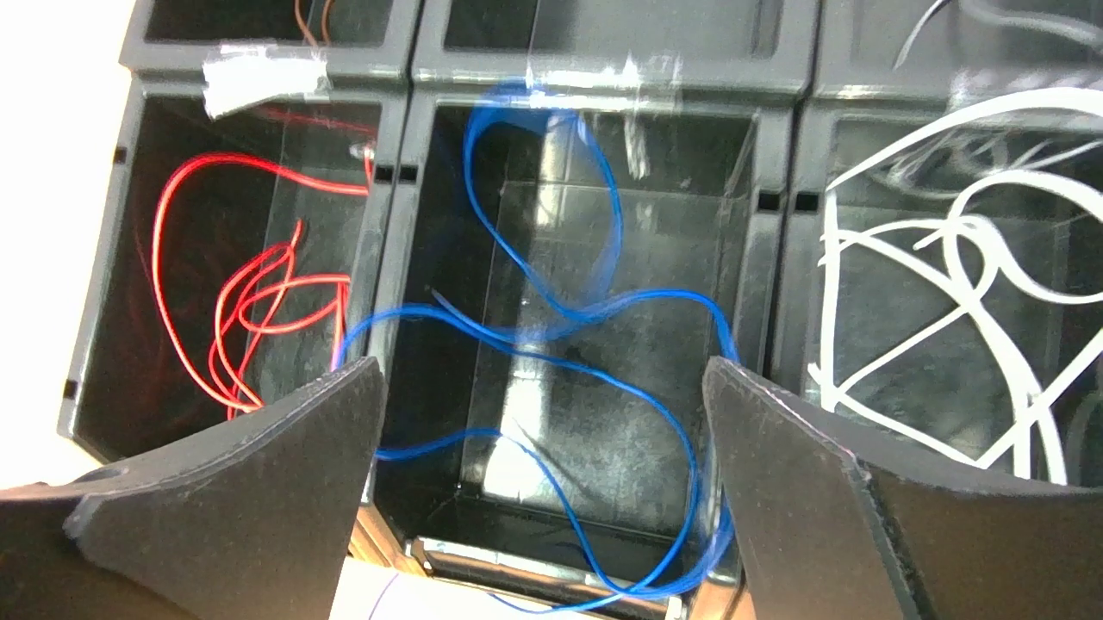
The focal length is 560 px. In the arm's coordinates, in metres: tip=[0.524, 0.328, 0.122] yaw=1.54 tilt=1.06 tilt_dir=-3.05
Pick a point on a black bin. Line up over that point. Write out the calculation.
Black bin: at (135, 406)
Spot straight below the gripper: (590, 381)
Offset right in the image ≈ -0.175 m
Offset up in the image ≈ -0.010 m
Image right, in the arm's axes = (cos(yaw), sin(yaw)) = (cos(1.54), sin(1.54)) = (0.031, 1.000)
Image up, in the arm's axes = (-sin(yaw), cos(yaw)) = (-1.000, 0.031)
Move = offset right · image right + offset up · image up = -0.175 · (0.031, 1.000) + (-0.010) · (-1.000, 0.031) = (0.005, -0.175) m
Target = tip + move = (0.524, 0.328) + (0.005, -0.175) = (0.529, 0.153) m
Length of the move = √(0.005² + (-0.175)²) = 0.175 m
Lined up to begin with (within 0.02 m)? 0.175 ≥ 0.02, so no
